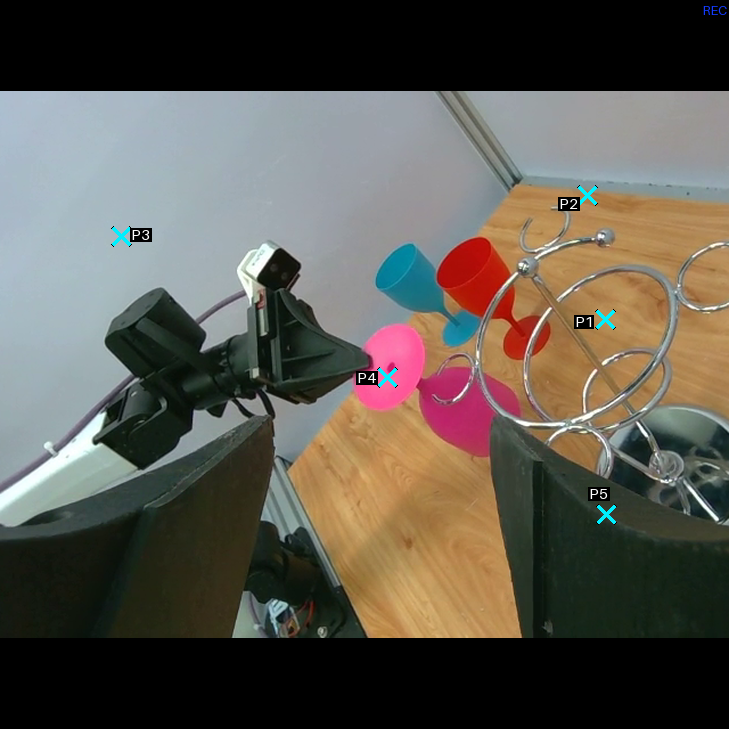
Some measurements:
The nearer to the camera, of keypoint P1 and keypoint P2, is keypoint P1.
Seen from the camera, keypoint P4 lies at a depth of 15.9 in.
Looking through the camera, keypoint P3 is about 29.7 in away.
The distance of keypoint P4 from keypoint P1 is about 14.3 in.
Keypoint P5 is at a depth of 2.8 in.
